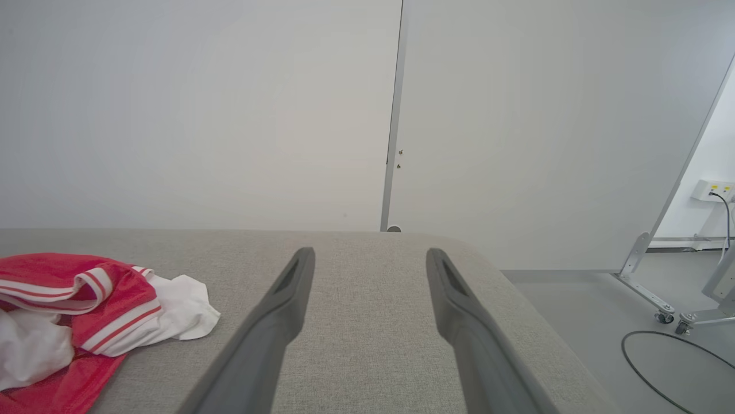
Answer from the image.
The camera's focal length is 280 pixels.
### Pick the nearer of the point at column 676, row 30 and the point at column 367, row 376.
point at column 367, row 376

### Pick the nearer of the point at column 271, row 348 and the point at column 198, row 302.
point at column 271, row 348

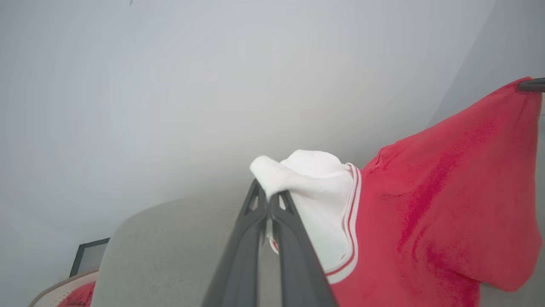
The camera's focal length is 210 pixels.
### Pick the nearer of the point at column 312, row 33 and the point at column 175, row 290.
point at column 175, row 290

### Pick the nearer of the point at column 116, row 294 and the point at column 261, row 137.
point at column 116, row 294

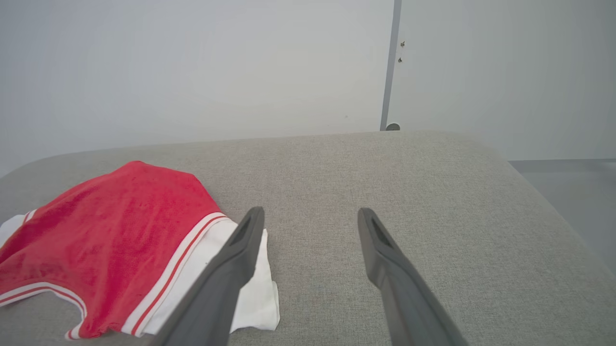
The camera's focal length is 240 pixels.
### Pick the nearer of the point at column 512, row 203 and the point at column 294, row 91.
point at column 512, row 203

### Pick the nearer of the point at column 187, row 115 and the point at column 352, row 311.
point at column 352, row 311

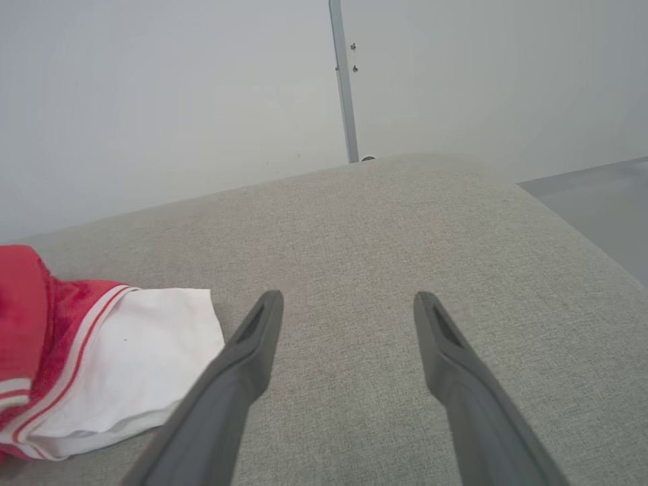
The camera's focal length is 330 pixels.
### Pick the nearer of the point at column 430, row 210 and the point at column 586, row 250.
point at column 586, row 250

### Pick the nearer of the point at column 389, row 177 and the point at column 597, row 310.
point at column 597, row 310

